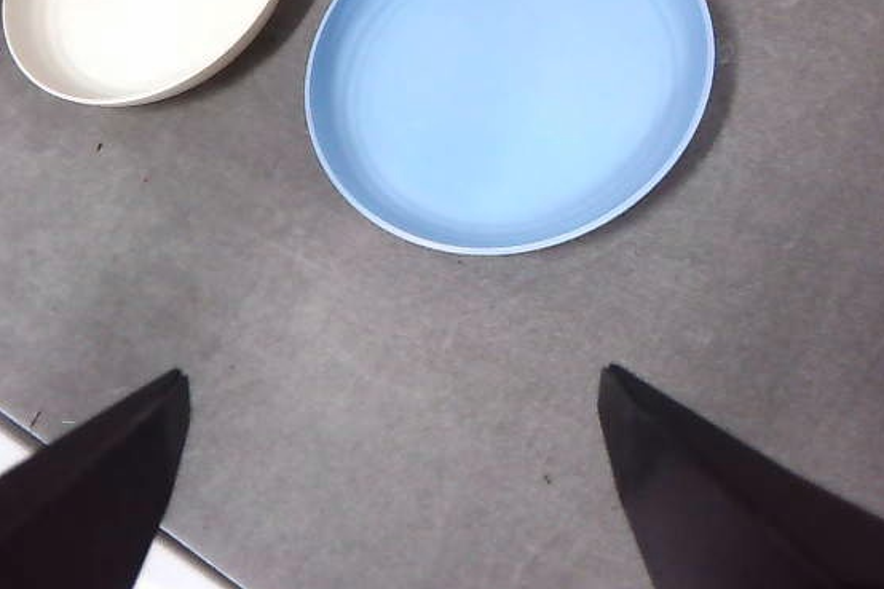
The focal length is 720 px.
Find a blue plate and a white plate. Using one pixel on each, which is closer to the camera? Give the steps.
Blue plate: at (511, 67), depth ≈ 37.2 cm
White plate: at (128, 19), depth ≈ 45.4 cm
Comparison: 37.2 < 45.4
Answer: blue plate
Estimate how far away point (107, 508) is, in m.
0.094
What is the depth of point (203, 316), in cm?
37.8
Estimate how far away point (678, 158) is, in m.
0.342
